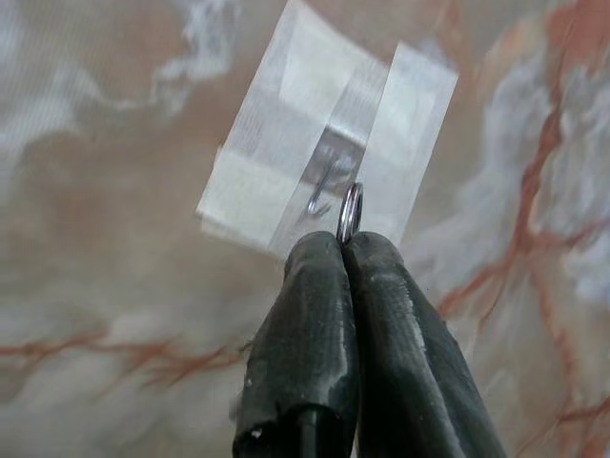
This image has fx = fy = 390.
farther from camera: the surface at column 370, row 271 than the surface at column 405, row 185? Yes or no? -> No
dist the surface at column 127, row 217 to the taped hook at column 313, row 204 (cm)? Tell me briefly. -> Best guess: 7.1 cm.
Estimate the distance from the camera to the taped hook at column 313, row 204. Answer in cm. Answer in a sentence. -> It's roughly 15.8 cm from the lens.
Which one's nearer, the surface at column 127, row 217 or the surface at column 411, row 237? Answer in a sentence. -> The surface at column 127, row 217 is the nearer one.
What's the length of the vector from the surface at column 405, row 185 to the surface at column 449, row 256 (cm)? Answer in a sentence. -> I get 5.1 cm.
